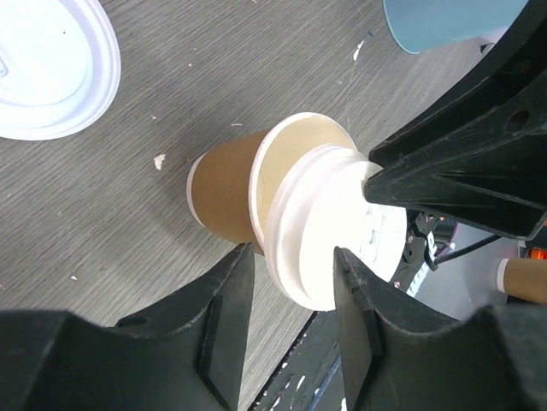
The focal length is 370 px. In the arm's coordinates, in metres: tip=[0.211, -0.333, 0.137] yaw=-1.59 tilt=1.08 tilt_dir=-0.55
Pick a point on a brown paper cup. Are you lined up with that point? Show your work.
Brown paper cup: pixel (238, 171)
Spot straight below the gripper: (164, 235)
Gap right in the picture ≈ 0.004 m
Gap up in the picture ≈ 0.036 m
Picture right, in the arm's axes = (cos(yaw), sin(yaw)) = (cos(-1.59), sin(-1.59)) = (-0.019, -1.000)
Picture up, in the arm's axes = (-sin(yaw), cos(yaw)) = (1.000, -0.019)
Move = gap right × picture right + gap up × picture up = 0.004 × (-0.019, -1.000) + 0.036 × (1.000, -0.019) = (0.036, -0.005) m
Target = tip + move = (0.211, -0.333) + (0.036, -0.005) = (0.247, -0.338) m
Distance to move = √(0.036² + (-0.005)²) = 0.036 m
Lined up (within 0.02 m)? 0.036 ≥ 0.02, so no
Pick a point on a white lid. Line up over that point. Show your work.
White lid: pixel (27, 53)
Spot straight below the gripper: (164, 235)
Gap right in the picture ≈ -0.075 m
Gap up in the picture ≈ 0.094 m
Picture right, in the arm's axes = (cos(yaw), sin(yaw)) = (cos(-1.59), sin(-1.59)) = (-0.019, -1.000)
Picture up, in the arm's axes = (-sin(yaw), cos(yaw)) = (1.000, -0.019)
Move = gap right × picture right + gap up × picture up = -0.075 × (-0.019, -1.000) + 0.094 × (1.000, -0.019) = (0.095, 0.073) m
Target = tip + move = (0.211, -0.333) + (0.095, 0.073) = (0.306, -0.260) m
Distance to move = √(0.095² + 0.073²) = 0.120 m
Lined up before moving (within 0.02 m)? 0.120 ≥ 0.02, so no
